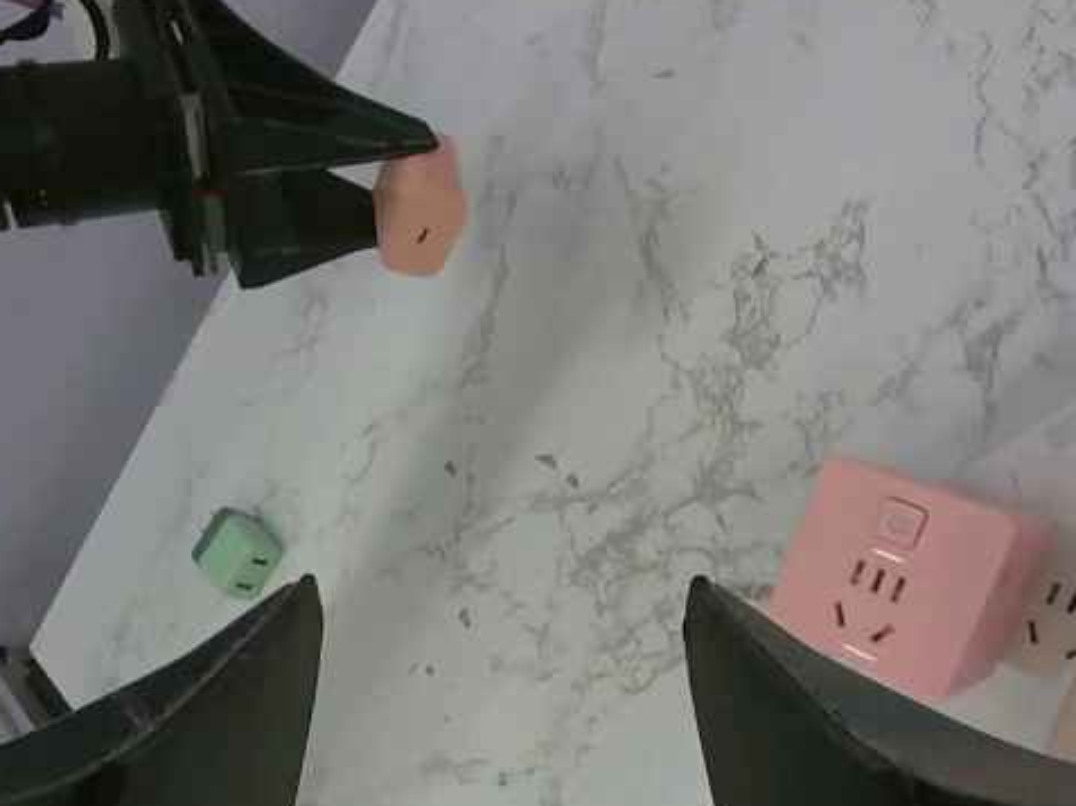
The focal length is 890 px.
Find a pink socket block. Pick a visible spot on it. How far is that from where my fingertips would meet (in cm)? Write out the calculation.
Where the fingertips would meet: pixel (501, 604), depth ≈ 14.9 cm
Pink socket block: pixel (910, 579), depth ≈ 25.7 cm
Ahead = object depth − fingertip depth = 25.7 − 14.9 = 10.8 cm
Right of the fingertips ≈ 11.8 cm
Down from the fingertips ≈ 0.8 cm
Distance = √(ahead² + right² + down²) = √(10.8² + 11.8² + 0.8²) = 16.0 cm
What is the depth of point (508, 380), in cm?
48.7
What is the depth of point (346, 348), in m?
0.568
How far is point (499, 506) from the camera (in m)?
0.465
